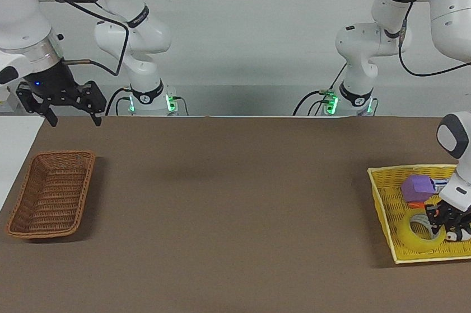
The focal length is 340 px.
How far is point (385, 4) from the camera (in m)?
0.983
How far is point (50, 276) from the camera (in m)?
0.889
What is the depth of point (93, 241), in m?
0.950
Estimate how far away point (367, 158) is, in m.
1.135
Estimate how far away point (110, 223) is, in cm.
98.4
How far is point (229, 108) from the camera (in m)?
2.045
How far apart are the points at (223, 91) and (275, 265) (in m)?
1.277
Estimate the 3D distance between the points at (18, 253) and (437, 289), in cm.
110.9
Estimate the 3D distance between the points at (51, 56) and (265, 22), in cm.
126.9
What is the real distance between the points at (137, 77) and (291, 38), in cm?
83.6
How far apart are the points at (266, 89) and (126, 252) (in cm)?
131.4
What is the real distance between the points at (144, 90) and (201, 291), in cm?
77.5
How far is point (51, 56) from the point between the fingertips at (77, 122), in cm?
18.7
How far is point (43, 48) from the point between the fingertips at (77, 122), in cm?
20.5
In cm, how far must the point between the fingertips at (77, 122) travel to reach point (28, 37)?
23.0
